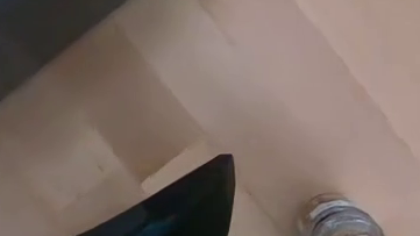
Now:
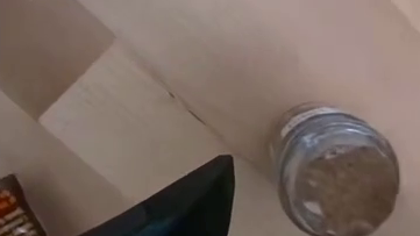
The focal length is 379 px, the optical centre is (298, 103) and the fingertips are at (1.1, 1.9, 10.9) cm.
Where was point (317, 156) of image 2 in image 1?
out of view
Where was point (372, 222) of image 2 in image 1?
out of view
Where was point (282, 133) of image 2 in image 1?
[310, 214]
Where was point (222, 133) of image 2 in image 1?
[267, 209]
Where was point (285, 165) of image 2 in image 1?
out of view
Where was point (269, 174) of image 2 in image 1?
out of view
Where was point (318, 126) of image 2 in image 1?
[337, 215]
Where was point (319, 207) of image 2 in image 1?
out of view
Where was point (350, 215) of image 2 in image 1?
out of view
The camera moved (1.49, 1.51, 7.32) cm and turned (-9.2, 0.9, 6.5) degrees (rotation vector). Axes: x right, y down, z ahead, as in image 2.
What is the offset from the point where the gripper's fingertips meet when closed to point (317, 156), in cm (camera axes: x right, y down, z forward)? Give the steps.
Match in image 1: out of view, so can't triangulate
Depth ≈ 11.4 cm
Right of the camera = (x − centre x) × depth / focal length = (317 − 298) × 11.4 / 379 = 0.6 cm
Down from the camera = (y − centre y) × depth / focal length = (156 − 103) × 11.4 / 379 = 1.6 cm
From the fingertips = (right, down, depth) − fingertips = (0.6, 1.6, 11.4) − (1.1, 1.9, 10.9) = (-0.5, -0.3, 0.5) cm
Between the fingers? maybe
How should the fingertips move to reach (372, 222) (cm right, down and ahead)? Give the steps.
Match in image 1: out of view, so can't triangulate
Depth ≈ 11.9 cm
Right of the camera = (x − centre x) × depth / focal length = (372 − 298) × 11.9 / 379 = 2.3 cm
Down from the camera = (y − centre y) × depth / focal length = (222 − 103) × 11.9 / 379 = 3.7 cm
From the fingertips = (right, down, depth) − fingertips = (2.3, 3.7, 11.9) − (1.1, 1.9, 10.9) = (1.2, 1.8, 1.0) cm
Between the fingers? no
